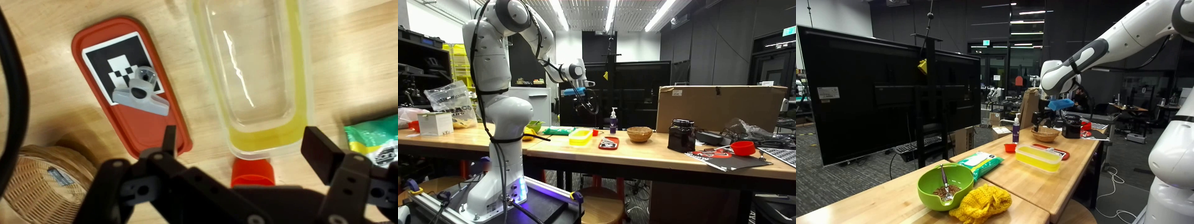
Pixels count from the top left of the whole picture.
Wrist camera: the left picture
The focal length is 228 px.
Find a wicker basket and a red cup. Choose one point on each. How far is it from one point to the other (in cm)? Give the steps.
Wicker basket: at (47, 186), depth ≈ 45.4 cm
Red cup: at (252, 172), depth ≈ 35.7 cm
Difference in the image plane ≈ 39.0 cm
Depth difference = 45.4 - 35.7 = 9.7 cm
Straight-line distance = sqrt(difference in the image plane^2 + depth difference^2) = sqrt(39.0^2 + 9.7^2) = 40.2 cm
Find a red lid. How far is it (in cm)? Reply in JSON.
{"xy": [144, 130], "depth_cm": 39.3}
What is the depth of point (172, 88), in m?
0.351
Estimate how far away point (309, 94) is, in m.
0.338
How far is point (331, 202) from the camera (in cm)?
7.8
